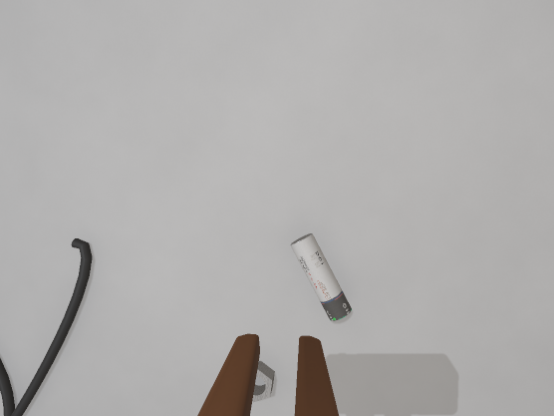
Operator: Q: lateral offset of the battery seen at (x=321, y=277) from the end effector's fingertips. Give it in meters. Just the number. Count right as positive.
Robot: 0.015
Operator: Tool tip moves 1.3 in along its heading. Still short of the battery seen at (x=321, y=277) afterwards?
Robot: yes
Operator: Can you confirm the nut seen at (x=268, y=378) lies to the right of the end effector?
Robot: no
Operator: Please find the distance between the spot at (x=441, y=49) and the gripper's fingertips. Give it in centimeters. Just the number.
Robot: 17.1
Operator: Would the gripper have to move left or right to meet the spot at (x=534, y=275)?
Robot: right
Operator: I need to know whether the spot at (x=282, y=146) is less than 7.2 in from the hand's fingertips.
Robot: yes
